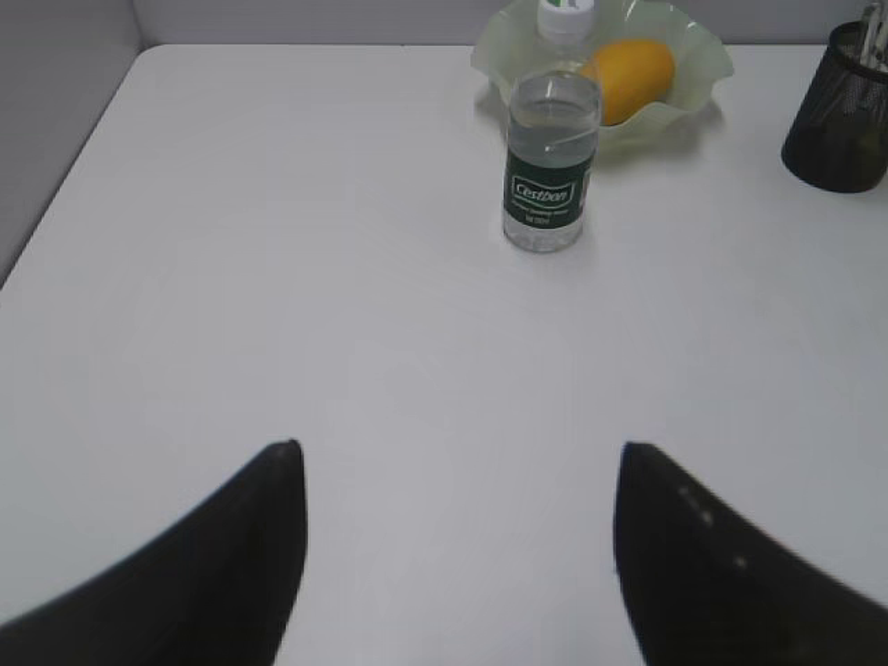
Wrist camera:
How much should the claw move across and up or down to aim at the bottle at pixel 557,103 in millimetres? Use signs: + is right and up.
61, 46
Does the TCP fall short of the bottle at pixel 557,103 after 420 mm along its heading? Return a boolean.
False
